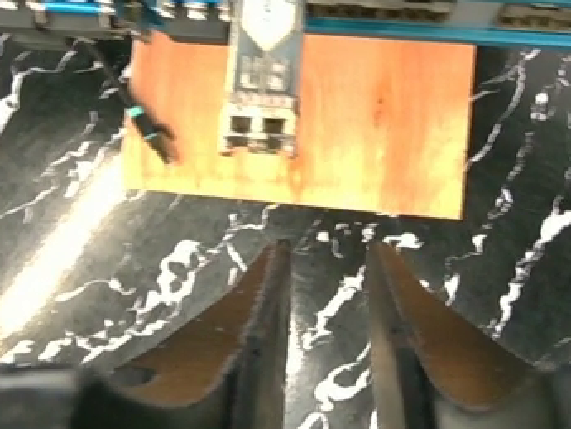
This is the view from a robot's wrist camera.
<question>Please verify whether the lens is less than 39 inches from the spot at pixel [196, 115].</question>
<answer>yes</answer>
<question>What's the camera's distance to the spot at pixel [282, 101]? (Unit: inches)</question>
<answer>4.7</answer>
<question>how far between the spot at pixel [451, 199] and the spot at pixel [123, 216]
(Unit: inches)</question>
<answer>8.5</answer>
<question>What is the depth value of the spot at pixel [123, 216]? (Unit: inches)</question>
<answer>17.3</answer>
<question>What is the true 3D distance from the spot at pixel [499, 50] to the spot at pixel [307, 249]? (Unit: inches)</question>
<answer>7.3</answer>
<question>Which of these two is further from the camera: the spot at pixel [252, 343], the spot at pixel [307, 249]?</question>
<answer>spot at pixel [307, 249]</answer>
<question>What is the distance between the camera and the spot at pixel [451, 199]? (Unit: inches)</question>
<answer>16.2</answer>
<question>Between the spot at pixel [252, 343] and the spot at pixel [282, 101], how far is it? (Unit: inches)</question>
<answer>1.8</answer>
